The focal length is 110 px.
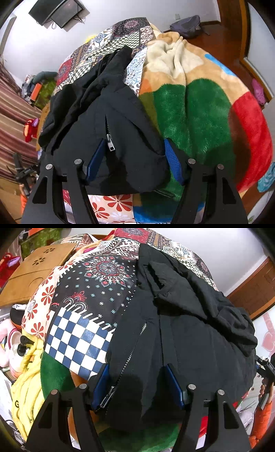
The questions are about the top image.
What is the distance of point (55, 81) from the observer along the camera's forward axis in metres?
1.487

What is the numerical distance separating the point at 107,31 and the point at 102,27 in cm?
78.7

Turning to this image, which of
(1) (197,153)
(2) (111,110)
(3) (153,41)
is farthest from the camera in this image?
(3) (153,41)

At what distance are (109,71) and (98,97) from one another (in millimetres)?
70

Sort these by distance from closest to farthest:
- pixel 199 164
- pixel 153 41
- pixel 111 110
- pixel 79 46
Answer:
pixel 199 164 → pixel 111 110 → pixel 153 41 → pixel 79 46

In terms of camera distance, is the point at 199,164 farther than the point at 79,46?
No

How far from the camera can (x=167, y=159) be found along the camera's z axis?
9.5cm

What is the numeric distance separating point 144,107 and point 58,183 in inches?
4.78

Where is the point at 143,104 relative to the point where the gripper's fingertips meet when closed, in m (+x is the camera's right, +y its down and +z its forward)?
(0.011, -0.049, 0.005)

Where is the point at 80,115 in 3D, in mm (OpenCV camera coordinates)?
(-105, 3, 190)

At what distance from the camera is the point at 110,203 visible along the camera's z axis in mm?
98

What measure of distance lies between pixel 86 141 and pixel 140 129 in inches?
3.39

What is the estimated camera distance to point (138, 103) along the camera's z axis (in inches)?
5.05

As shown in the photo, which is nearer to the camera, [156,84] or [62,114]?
[156,84]

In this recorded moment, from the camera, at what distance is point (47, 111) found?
2.563ft

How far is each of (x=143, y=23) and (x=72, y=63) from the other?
1.782ft

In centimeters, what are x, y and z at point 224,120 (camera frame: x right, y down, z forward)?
(9.8, 0.7, 8.3)

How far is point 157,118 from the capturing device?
117 mm

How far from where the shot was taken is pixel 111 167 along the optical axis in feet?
0.341

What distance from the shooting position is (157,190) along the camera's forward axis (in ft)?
0.296

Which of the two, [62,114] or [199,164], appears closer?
[199,164]

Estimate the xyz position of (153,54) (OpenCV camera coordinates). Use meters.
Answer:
(0.044, -0.135, 0.211)

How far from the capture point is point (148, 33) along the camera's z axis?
16.01 inches

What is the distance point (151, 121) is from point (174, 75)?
0.091 metres

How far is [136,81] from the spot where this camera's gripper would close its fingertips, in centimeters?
9.5

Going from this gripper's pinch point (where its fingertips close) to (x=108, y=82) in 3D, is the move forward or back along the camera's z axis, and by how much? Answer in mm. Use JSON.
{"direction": "forward", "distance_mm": 36}

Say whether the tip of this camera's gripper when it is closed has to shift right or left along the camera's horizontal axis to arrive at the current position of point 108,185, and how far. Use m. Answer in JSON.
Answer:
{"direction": "left", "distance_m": 0.029}
